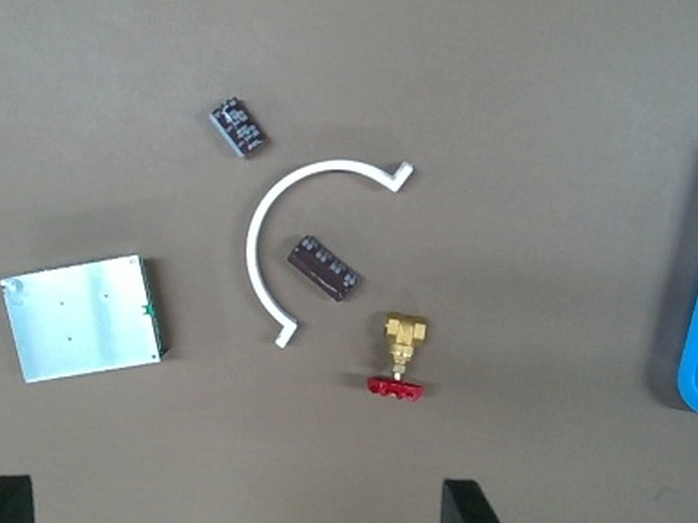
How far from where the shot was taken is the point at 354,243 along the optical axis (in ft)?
2.100

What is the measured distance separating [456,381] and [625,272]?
182 millimetres

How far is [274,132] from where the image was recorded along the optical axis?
622mm

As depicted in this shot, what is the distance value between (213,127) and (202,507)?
1.211 ft

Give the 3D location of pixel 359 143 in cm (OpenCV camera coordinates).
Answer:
(0.8, -10.6, 62.7)

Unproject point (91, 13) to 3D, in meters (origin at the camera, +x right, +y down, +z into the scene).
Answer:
(-0.231, -0.223, 0.599)

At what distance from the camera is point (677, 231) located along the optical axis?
650 millimetres

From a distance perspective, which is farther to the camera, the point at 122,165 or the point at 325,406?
the point at 325,406

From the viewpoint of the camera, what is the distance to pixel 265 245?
2.089 ft

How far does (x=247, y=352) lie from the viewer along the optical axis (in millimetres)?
651

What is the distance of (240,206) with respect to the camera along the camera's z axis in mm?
631

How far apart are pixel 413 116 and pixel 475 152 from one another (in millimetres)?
64

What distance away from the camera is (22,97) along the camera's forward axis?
1.991ft

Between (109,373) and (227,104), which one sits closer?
(227,104)

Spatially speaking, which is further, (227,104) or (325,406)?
(325,406)

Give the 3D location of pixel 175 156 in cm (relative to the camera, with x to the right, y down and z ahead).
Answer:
(-15.9, -9.6, 62.1)

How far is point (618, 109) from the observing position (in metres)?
0.631

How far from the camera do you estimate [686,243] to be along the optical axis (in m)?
0.651

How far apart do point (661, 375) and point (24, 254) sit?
0.607m

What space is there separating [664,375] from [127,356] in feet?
1.623

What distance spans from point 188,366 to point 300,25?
33.1cm
